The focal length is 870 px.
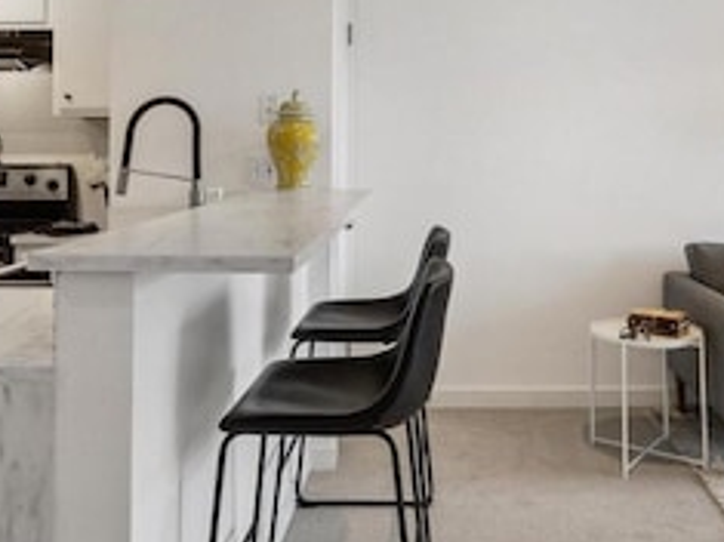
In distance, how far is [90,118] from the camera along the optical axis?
4.42m

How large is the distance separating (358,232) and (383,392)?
8.88ft

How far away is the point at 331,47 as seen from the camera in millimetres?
3545

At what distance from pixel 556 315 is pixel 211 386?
274cm

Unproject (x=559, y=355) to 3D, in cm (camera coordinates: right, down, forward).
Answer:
(104, 42, 457)

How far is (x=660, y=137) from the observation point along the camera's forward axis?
439 centimetres

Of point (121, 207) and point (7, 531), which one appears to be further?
point (121, 207)

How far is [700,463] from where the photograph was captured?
3.71m

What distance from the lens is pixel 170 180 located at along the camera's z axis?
3.68 meters

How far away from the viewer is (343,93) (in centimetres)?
407

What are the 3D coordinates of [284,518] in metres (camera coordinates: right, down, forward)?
(-0.24, 0.81, 3.17)

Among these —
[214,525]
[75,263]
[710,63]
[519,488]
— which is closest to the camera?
[75,263]

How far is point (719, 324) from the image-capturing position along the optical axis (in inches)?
140

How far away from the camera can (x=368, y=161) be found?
4.53 metres

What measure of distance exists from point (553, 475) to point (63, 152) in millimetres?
2827

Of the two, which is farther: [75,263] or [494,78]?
[494,78]

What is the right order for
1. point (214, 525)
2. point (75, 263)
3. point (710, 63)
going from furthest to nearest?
point (710, 63), point (214, 525), point (75, 263)

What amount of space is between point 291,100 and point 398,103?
108 cm

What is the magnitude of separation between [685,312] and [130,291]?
2984mm

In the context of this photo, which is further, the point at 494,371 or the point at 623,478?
the point at 494,371

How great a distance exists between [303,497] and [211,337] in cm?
147

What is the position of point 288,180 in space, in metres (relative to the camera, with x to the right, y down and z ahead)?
(-0.28, -0.38, 3.46)

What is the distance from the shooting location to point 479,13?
4361 millimetres
